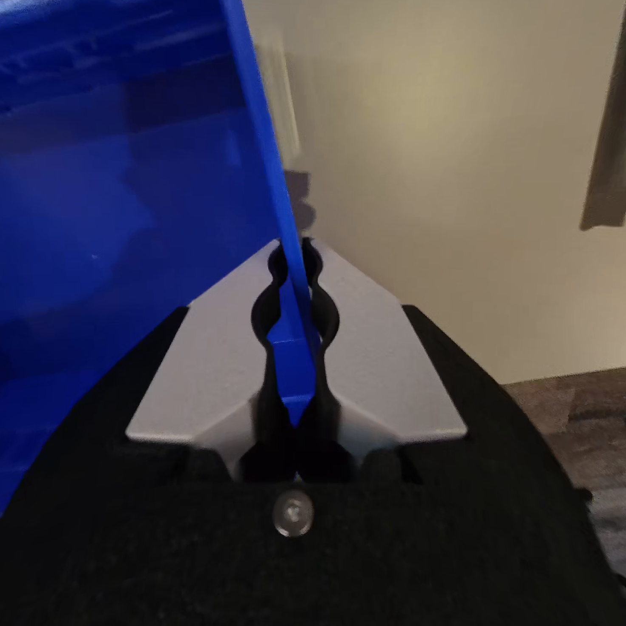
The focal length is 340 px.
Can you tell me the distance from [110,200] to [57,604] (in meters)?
0.201

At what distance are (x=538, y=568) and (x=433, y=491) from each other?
1.4cm

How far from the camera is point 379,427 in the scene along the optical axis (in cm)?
6.9

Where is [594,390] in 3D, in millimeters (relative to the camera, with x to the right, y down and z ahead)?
(983, 255, 1290)

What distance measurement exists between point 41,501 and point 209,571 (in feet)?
0.103

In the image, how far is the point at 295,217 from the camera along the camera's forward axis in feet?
0.664

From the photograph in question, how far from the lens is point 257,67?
8.6 cm

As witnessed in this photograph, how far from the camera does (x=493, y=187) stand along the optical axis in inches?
7.61

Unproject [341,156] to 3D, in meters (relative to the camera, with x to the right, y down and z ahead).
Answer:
(0.015, -0.088, 0.180)

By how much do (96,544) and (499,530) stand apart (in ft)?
0.183

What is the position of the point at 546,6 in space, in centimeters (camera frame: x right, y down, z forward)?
(10.3, -13.7, 14.2)

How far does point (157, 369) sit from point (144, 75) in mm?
155

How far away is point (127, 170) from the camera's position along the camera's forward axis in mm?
181

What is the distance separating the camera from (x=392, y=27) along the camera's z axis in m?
0.144

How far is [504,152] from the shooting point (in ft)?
0.594

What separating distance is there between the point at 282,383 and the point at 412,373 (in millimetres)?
161

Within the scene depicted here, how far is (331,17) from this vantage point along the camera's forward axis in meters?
0.142

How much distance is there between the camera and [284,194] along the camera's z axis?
0.104 meters
